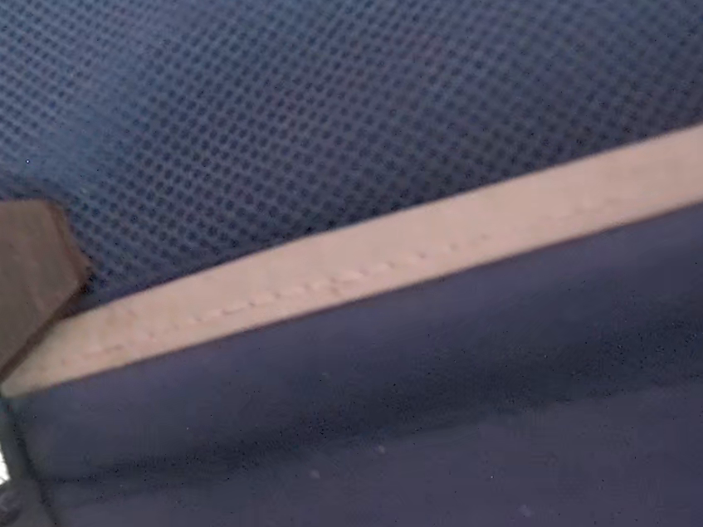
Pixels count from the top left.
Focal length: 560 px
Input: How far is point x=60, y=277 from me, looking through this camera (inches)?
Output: 3.1 in from the camera.
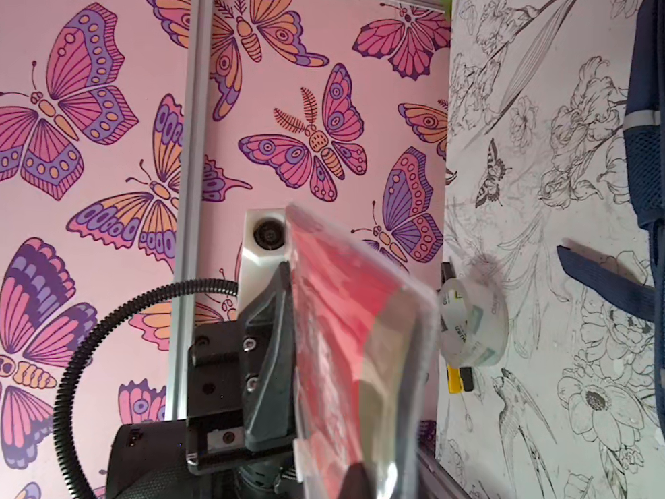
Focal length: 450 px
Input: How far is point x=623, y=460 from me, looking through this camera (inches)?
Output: 14.2 in from the camera.
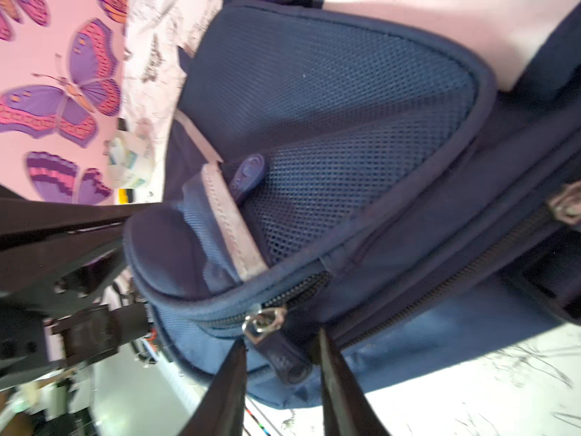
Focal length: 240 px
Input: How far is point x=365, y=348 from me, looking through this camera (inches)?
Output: 4.8 in from the camera.
